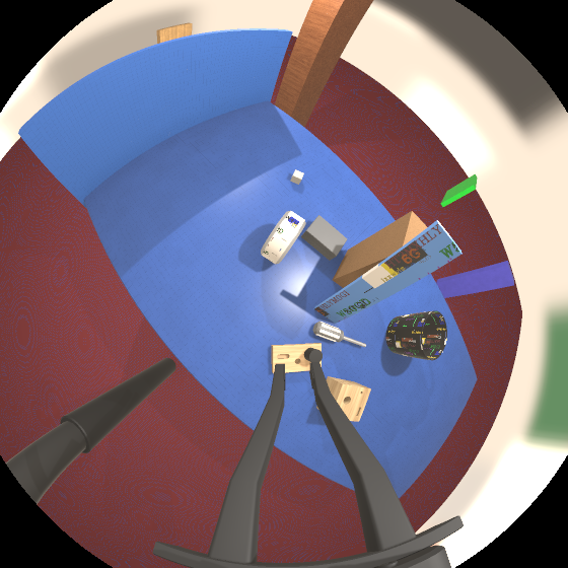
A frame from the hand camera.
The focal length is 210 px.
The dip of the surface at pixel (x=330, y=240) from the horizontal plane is 1 deg.
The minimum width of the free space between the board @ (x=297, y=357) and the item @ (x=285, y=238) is 13.0 cm.
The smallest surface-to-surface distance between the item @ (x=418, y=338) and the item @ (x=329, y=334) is 6.3 cm.
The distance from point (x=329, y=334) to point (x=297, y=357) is 6.5 cm.
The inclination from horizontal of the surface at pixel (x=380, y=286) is 71 deg.
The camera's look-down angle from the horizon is 72 deg.
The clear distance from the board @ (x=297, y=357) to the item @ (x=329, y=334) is 1.0 cm.
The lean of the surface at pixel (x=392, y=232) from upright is 0 deg.
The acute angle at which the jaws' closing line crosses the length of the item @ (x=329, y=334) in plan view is 22 deg.
